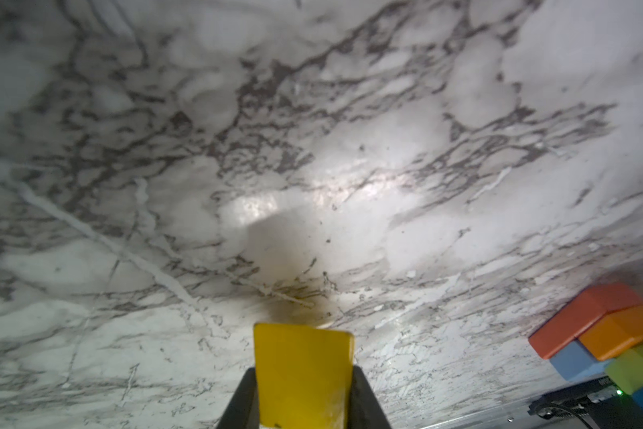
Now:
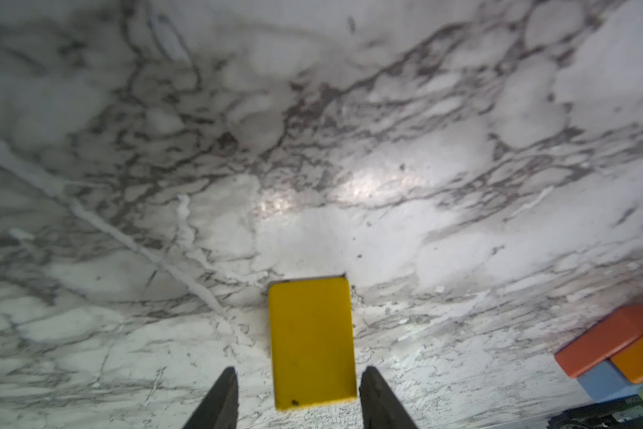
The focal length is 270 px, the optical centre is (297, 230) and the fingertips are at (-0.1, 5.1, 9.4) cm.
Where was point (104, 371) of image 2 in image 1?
[73, 370]
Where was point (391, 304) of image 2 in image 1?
[365, 291]
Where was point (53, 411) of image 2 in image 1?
[22, 416]
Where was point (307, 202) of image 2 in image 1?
[269, 185]
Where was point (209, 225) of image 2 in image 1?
[170, 210]
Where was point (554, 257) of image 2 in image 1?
[519, 239]
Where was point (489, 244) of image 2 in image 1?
[455, 227]
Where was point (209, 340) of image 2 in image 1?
[182, 333]
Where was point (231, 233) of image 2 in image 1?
[194, 219]
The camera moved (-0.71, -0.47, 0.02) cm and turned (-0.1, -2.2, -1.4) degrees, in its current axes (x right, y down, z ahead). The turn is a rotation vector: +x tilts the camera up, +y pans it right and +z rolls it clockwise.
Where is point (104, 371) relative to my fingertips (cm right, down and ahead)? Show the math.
Same point in image 1: (73, 370)
Lens distortion: small
Without the rotation = (73, 370) rotated by (0.1, 2.2, 1.4) degrees = (87, 360)
Disparity in x = 87 − 104 = -17 px
Pixels from centre = 87 − 297 = -210 px
Depth = (focal length × move right − pixels from centre × move ahead) / disparity = (270 × (-0.71) − (-210) × 0.02) / (-17) = (-191.7 − (-4.2)) / (-17) = -187.5 / (-17) = 11.0 cm
Right of the camera ≈ -7.9 cm
Down from the camera ≈ 5.4 cm
From the fingertips = (right, down, depth) − fingertips = (-7.9, 5.4, 11.0) − (-0.1, 5.1, 9.4) = (-7.8, 0.3, 1.6) cm
Would the fingertips close on that exact spot? no
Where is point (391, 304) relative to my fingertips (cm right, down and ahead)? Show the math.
Same point in image 1: (365, 291)
Lens distortion: small
Without the rotation = (365, 291) rotated by (0.1, 2.2, 1.4) degrees = (375, 293)
Disparity in x = 375 − 391 = -16 px
Pixels from centre = 375 − 297 = 78 px
Depth = (focal length × move right − pixels from centre × move ahead) / disparity = (270 × (-0.71) − 78 × 0.02) / (-16) = (-191.7 − 1.56) / (-16) = -193.26 / (-16) = 12.1 cm
Right of the camera ≈ 4.2 cm
Down from the camera ≈ 3.1 cm
From the fingertips = (right, down, depth) − fingertips = (4.2, 3.1, 12.1) − (-0.1, 5.1, 9.4) = (4.3, -2.0, 2.7) cm
Would the fingertips close on that exact spot? no
